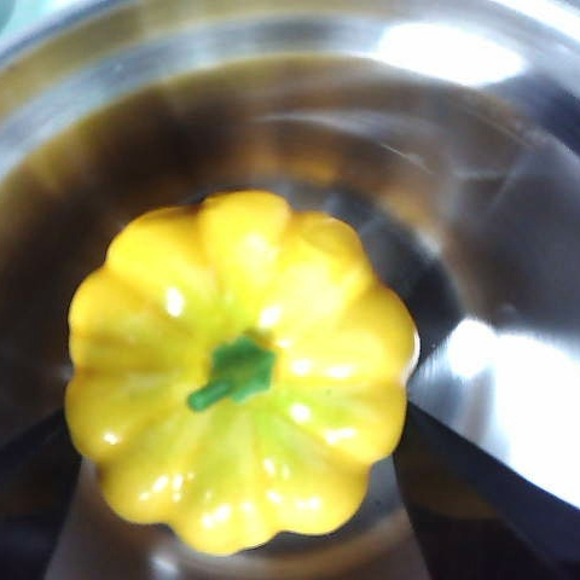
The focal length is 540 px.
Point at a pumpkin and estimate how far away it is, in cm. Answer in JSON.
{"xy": [241, 369], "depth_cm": 10.3}
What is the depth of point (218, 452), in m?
0.103
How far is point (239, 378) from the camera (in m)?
0.103
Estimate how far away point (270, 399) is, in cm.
10.6
